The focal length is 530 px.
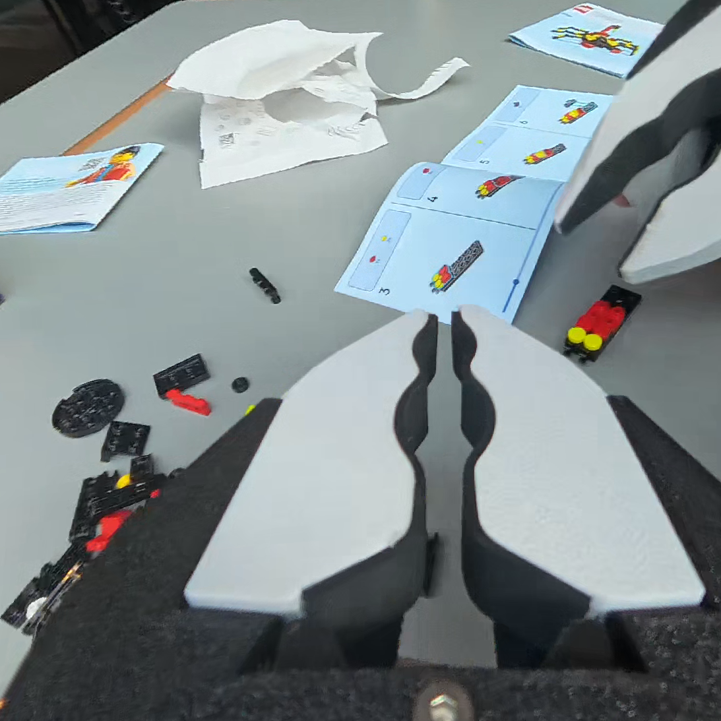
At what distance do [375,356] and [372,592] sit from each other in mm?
47

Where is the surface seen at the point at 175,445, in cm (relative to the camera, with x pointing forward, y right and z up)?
(26.1, -8.0, -3.8)

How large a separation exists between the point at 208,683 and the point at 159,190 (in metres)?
0.41

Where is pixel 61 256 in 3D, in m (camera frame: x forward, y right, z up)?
(0.387, -0.190, 0.069)

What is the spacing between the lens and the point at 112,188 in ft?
1.37

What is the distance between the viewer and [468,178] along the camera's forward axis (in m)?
0.31

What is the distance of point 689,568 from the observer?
6.1cm

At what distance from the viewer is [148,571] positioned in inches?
2.82

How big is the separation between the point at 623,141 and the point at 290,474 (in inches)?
5.65

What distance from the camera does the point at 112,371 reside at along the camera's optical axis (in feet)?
0.99

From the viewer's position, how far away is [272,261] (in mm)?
335

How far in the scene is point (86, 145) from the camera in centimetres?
49.8

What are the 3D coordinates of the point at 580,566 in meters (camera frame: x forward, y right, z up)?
(0.063, 0.028, -0.026)

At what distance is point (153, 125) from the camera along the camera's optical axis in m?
0.50

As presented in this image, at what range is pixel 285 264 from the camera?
33.0cm
